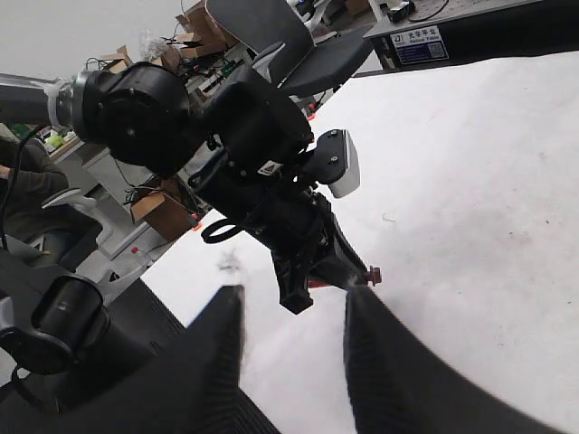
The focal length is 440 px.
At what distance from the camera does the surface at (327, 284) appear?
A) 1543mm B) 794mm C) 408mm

C

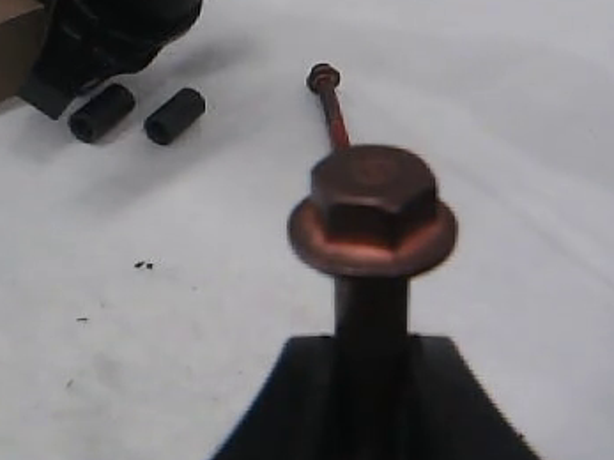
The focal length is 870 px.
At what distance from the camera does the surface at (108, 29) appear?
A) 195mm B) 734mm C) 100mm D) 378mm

D

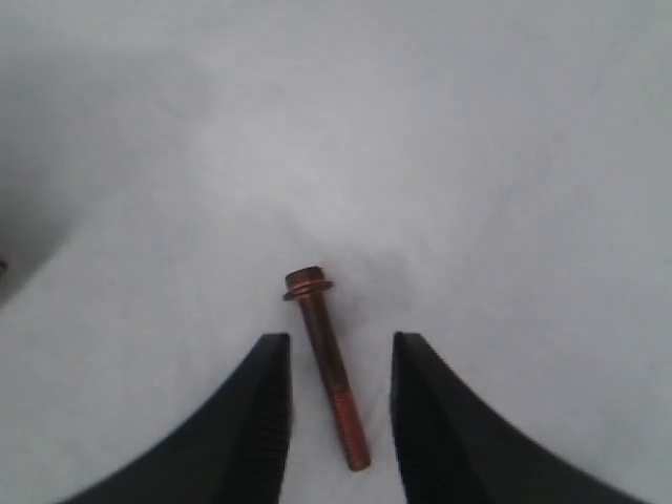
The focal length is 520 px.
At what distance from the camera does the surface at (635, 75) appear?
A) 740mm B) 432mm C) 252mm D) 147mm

C

